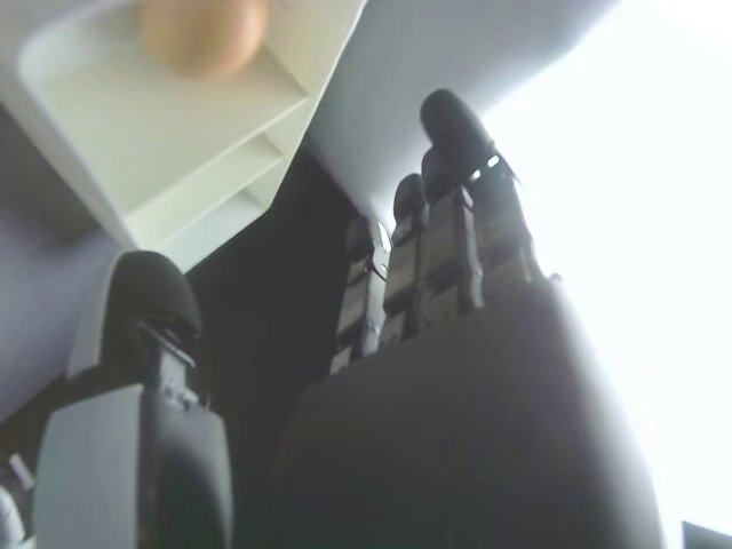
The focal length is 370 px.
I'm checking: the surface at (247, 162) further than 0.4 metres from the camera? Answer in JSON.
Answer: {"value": false}
